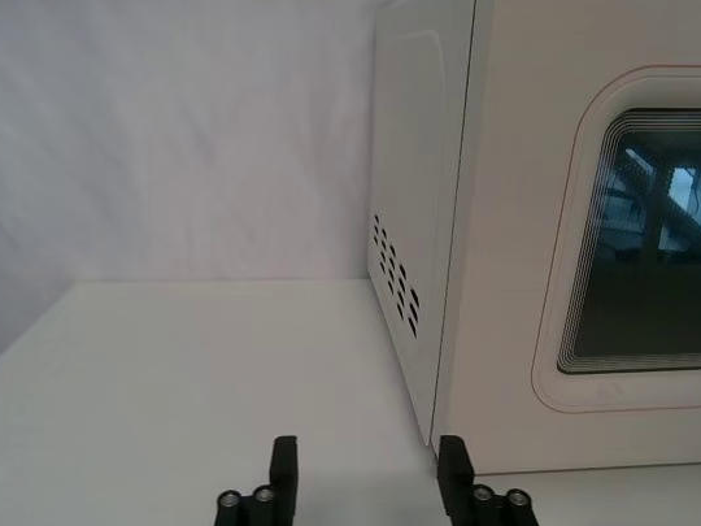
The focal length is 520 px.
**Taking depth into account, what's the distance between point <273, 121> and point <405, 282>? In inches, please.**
9.0

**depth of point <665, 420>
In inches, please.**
10.4

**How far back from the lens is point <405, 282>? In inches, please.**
13.3

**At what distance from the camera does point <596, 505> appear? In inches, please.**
10.2

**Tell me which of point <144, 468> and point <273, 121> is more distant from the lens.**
point <273, 121>

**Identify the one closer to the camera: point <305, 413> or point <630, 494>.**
point <630, 494>

